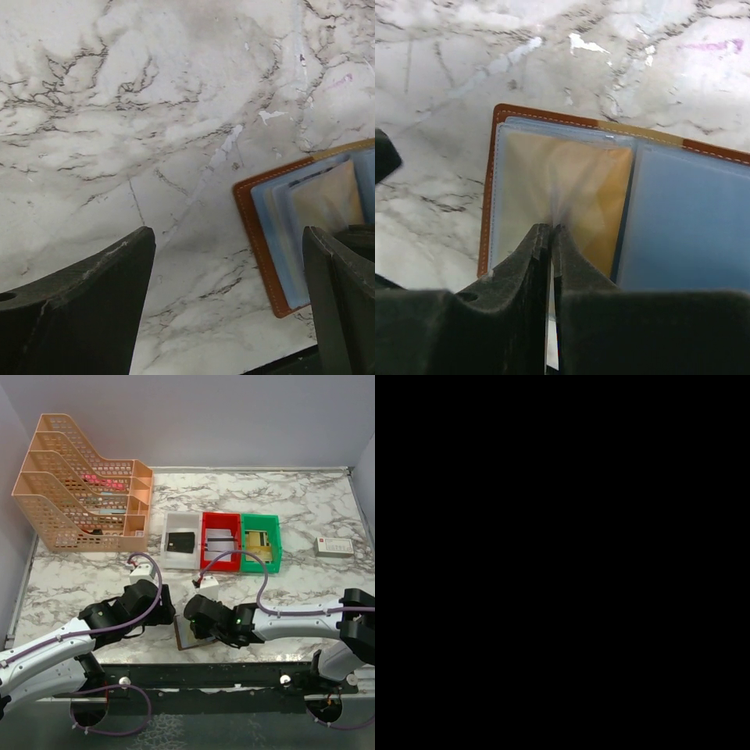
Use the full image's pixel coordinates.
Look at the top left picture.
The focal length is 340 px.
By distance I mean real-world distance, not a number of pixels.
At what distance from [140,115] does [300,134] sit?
10.4 cm

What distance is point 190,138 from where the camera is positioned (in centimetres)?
20.9

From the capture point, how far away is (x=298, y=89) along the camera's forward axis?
0.22 meters

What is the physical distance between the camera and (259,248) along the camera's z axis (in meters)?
0.22

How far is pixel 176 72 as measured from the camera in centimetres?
20.2

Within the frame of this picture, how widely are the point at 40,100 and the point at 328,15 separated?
18.5 centimetres

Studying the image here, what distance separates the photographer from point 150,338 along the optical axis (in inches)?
8.64

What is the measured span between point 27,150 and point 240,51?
0.435 ft

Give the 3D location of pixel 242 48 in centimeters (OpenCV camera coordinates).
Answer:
(3.4, -8.6, 20.7)

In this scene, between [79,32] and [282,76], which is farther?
[282,76]

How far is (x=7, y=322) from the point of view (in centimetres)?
6.1

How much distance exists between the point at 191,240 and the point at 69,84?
112mm

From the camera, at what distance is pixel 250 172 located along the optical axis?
0.22 metres

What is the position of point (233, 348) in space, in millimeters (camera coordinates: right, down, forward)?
(32, 112, 231)

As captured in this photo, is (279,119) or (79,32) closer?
(79,32)

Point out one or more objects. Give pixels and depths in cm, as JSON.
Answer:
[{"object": "holder", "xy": [255, 226], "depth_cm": 21.8}]

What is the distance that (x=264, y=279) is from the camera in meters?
0.23
